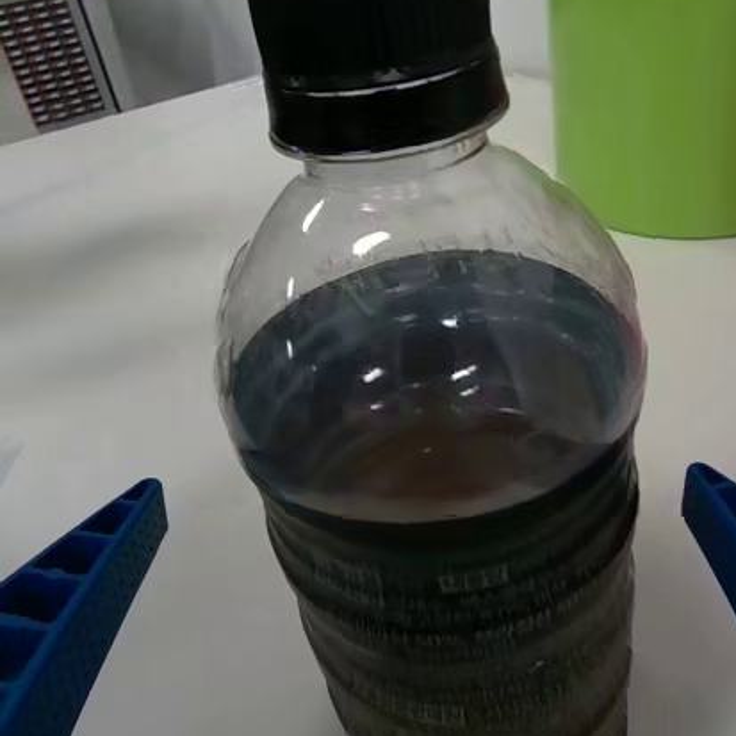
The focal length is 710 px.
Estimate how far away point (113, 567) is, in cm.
11.9
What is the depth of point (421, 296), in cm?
8.8
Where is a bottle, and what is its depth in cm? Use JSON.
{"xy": [435, 392], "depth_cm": 8.8}
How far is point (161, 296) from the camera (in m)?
0.393
